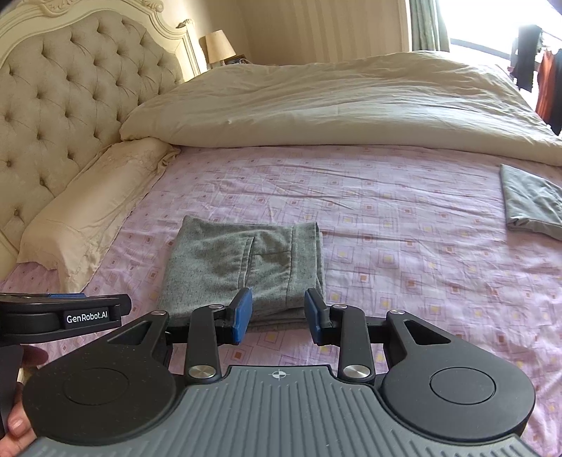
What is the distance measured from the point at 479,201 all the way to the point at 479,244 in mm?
135

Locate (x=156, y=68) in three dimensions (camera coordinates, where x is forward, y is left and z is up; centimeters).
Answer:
(106.4, 64.6, 89.7)

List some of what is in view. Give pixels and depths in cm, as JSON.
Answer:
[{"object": "lamp", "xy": [219, 46], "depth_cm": 144.4}]

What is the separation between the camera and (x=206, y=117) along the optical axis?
84.0 cm

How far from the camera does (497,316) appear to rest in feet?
0.981

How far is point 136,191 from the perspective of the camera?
749 mm

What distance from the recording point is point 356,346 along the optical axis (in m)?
0.070

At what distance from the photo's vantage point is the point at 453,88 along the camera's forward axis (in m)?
0.751

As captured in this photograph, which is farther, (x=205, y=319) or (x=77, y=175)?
(x=77, y=175)

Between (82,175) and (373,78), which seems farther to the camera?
(373,78)

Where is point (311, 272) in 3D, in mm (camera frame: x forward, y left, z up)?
(392, -48, -50)

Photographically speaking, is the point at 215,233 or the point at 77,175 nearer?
the point at 215,233

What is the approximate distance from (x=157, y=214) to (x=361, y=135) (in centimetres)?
60.2

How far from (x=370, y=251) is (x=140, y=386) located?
44.0cm

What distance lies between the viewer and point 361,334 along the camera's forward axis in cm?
7.7

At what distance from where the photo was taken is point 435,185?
20.80 inches

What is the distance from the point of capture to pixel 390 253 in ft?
1.410

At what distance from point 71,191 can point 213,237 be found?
0.652 meters
